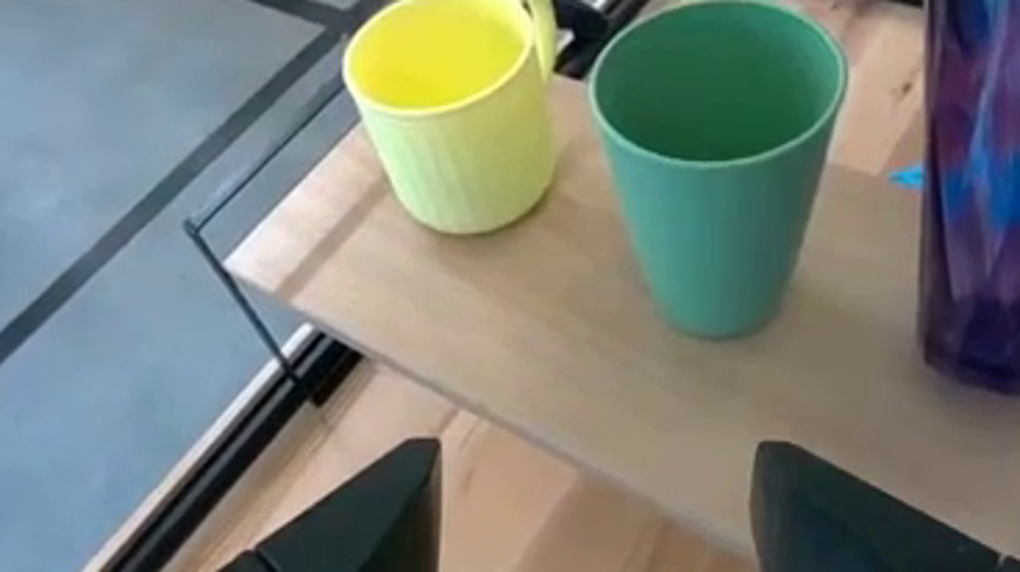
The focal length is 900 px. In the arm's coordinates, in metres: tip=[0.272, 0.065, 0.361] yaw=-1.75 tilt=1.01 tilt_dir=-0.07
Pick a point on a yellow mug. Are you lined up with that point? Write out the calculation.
Yellow mug: pixel (454, 54)
Spot straight below the gripper: below the picture
Gap right in the picture ≈ -0.075 m
Gap up in the picture ≈ 0.317 m
Picture right, in the arm's axes = (cos(yaw), sin(yaw)) = (cos(-1.75), sin(-1.75)) = (-0.178, -0.984)
Picture up, in the arm's axes = (-sin(yaw), cos(yaw)) = (0.984, -0.178)
Move = gap right × picture right + gap up × picture up = -0.075 × (-0.178, -0.984) + 0.317 × (0.984, -0.178) = (0.325, 0.017) m
New position = tip + move = (0.272, 0.065) + (0.325, 0.017) = (0.597, 0.082) m
Length of the move = √(0.325² + 0.017²) = 0.325 m
Lined up (within 0.02 m)? 0.325 ≥ 0.02, so no
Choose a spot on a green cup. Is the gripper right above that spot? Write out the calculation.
Green cup: pixel (721, 76)
Spot straight below the gripper: below the picture
Gap right in the picture ≈ 0.042 m
Gap up in the picture ≈ 0.235 m
Picture right, in the arm's axes = (cos(yaw), sin(yaw)) = (cos(-1.75), sin(-1.75)) = (-0.178, -0.984)
Picture up, in the arm's axes = (-sin(yaw), cos(yaw)) = (0.984, -0.178)
Move = gap right × picture right + gap up × picture up = 0.042 × (-0.178, -0.984) + 0.235 × (0.984, -0.178) = (0.224, -0.083) m
New position = tip + move = (0.272, 0.065) + (0.224, -0.083) = (0.496, -0.018) m
Length of the move = √(0.224² + (-0.083)²) = 0.239 m
Lined up (within 0.02 m)? 0.239 ≥ 0.02, so no
